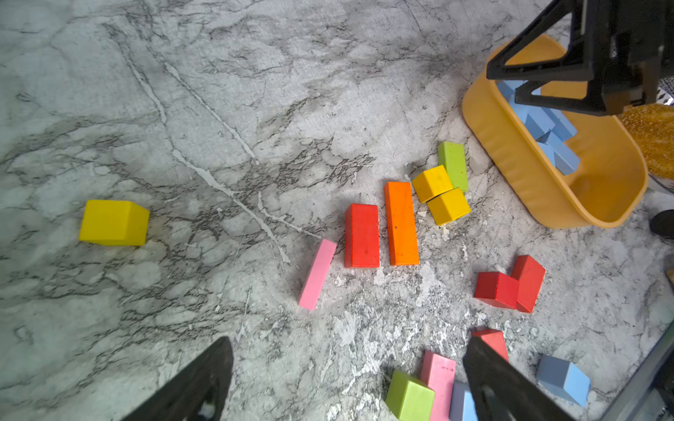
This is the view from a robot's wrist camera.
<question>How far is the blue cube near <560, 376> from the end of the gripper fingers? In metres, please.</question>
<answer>Approximately 0.294 metres.</answer>
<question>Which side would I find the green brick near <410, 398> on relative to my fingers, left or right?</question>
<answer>right</answer>
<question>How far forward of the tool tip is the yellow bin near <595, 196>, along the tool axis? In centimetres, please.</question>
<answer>Something like 23.5 centimetres.</answer>
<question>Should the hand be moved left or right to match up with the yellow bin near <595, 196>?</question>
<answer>Right, judging by the image.</answer>
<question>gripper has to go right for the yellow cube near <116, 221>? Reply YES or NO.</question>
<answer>NO</answer>
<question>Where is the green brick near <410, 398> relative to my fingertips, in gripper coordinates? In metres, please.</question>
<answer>You'd move 0.057 metres right, 0.135 metres down and 0.051 metres forward.</answer>
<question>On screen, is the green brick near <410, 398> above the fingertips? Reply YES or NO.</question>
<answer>NO.</answer>
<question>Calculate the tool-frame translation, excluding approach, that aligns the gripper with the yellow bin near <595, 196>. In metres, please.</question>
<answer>The sideways and vertical offset from the gripper's axis to the yellow bin near <595, 196> is 0.343 metres right and 0.037 metres down.</answer>
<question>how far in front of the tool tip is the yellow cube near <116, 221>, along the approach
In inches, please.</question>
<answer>That'd be 3.8 inches.</answer>
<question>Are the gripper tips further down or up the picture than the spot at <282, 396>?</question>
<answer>The gripper tips are further up in the picture.</answer>
